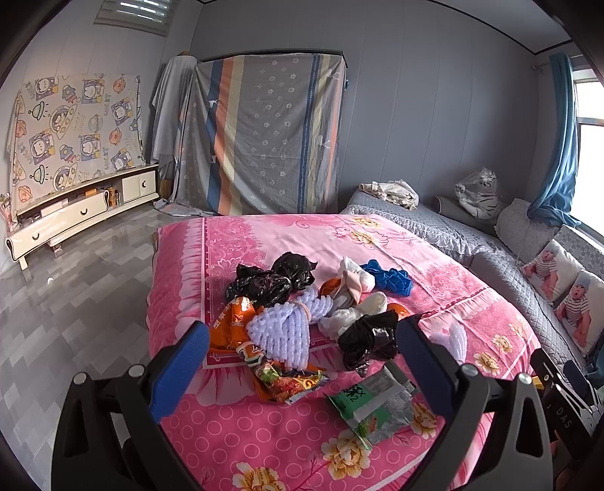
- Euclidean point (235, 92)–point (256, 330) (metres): 2.19
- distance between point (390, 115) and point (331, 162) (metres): 0.87
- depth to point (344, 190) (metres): 2.27
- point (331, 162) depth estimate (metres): 1.79
